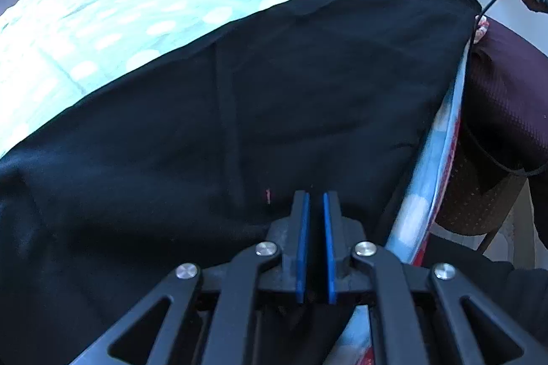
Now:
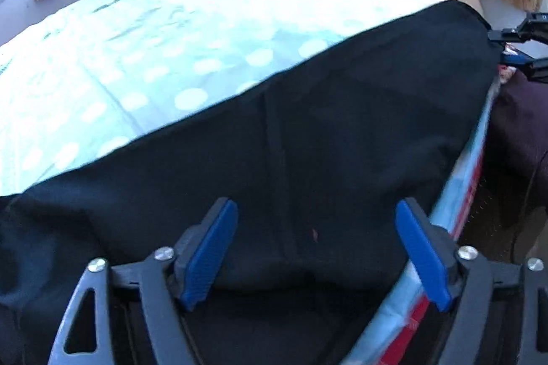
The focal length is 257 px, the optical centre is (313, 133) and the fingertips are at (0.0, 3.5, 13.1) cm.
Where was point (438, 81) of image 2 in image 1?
[409, 31]
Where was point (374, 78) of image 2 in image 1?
[339, 28]
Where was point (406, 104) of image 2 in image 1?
[375, 54]
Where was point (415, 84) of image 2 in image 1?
[386, 37]
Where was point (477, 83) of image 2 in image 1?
[453, 37]
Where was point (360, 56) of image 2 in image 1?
[323, 7]
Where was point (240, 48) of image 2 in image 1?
[197, 8]
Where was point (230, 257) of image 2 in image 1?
[172, 219]
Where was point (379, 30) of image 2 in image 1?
out of view
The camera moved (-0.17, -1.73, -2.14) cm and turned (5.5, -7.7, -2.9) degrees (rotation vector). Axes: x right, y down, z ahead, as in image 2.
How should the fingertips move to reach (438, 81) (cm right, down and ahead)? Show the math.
In image 1: (409, 31)
Lens distortion: too large to triangulate
Estimated depth ~ 22.5 cm
Right of the camera ~ 12.1 cm
Down from the camera ~ -5.1 cm
Offset = (right, down, depth) - fingertips = (12.1, -5.1, 22.5) - (0.0, 3.5, 13.1) = (12.1, -8.6, 9.4) cm
Between the fingers? no
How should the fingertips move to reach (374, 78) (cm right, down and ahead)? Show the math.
In image 1: (339, 28)
Lens distortion: too large to triangulate
Estimated depth ~ 22.9 cm
Right of the camera ~ 5.6 cm
Down from the camera ~ -5.0 cm
Offset = (right, down, depth) - fingertips = (5.6, -5.0, 22.9) - (0.0, 3.5, 13.1) = (5.6, -8.5, 9.8) cm
Between the fingers? no
